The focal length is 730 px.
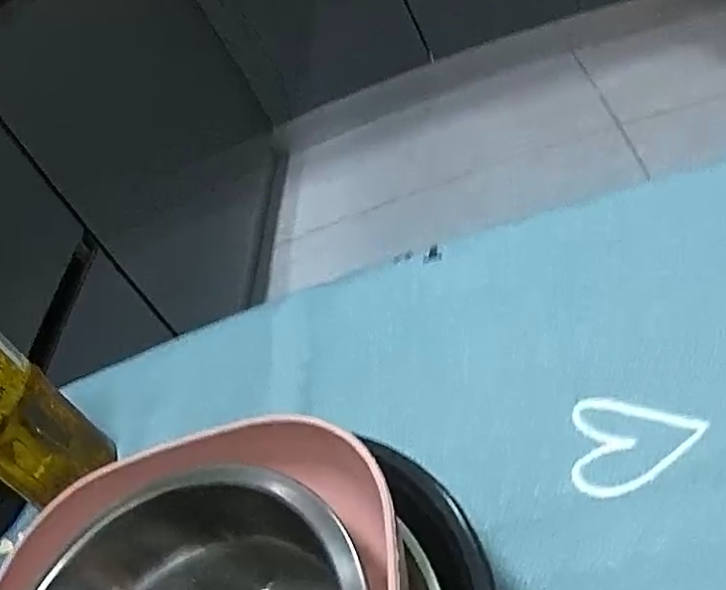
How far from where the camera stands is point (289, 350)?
13.94 inches

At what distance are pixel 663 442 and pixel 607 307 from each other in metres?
0.071

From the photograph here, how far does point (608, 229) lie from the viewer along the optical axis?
1.053 feet

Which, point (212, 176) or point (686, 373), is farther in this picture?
point (212, 176)

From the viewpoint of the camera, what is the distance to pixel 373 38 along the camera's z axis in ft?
5.090

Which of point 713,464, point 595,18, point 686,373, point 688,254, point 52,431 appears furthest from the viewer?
point 595,18

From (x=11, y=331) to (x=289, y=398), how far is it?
0.493 meters

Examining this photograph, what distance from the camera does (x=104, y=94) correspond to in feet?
3.371

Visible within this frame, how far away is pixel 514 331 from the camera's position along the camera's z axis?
0.299 meters

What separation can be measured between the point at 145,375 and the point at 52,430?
3.11 inches

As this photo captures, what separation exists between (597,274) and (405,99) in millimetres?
1411

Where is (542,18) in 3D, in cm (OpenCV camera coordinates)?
(37.8, -61.6, 150.9)

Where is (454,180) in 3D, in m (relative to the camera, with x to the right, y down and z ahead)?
(0.171, -0.220, 1.389)

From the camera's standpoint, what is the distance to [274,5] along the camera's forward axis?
149.9 centimetres

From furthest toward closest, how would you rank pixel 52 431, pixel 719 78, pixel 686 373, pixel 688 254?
pixel 719 78 → pixel 52 431 → pixel 688 254 → pixel 686 373

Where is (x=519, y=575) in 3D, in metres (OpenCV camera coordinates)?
(0.050, 0.088, 0.220)

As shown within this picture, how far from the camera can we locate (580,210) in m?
0.339

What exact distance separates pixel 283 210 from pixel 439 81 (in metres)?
0.451

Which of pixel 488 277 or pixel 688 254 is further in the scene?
pixel 488 277

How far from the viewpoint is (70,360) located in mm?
775

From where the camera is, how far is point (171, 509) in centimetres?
18.0

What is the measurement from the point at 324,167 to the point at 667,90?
29.46 inches

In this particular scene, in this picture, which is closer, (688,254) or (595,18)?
(688,254)
